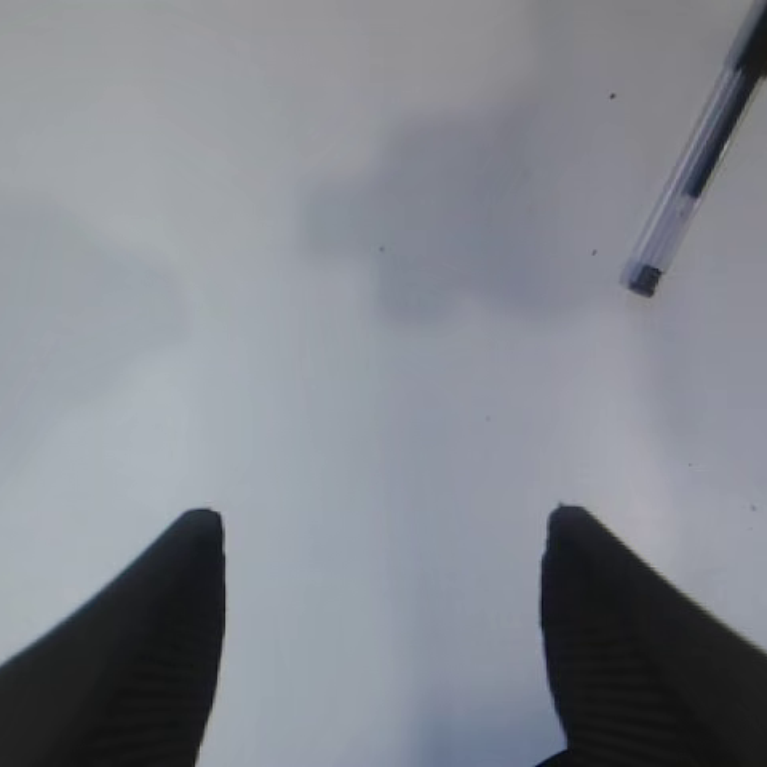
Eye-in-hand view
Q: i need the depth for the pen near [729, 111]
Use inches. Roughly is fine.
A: 11 inches.
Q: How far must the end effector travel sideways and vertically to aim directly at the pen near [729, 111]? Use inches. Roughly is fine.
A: 5 inches right, 2 inches up.
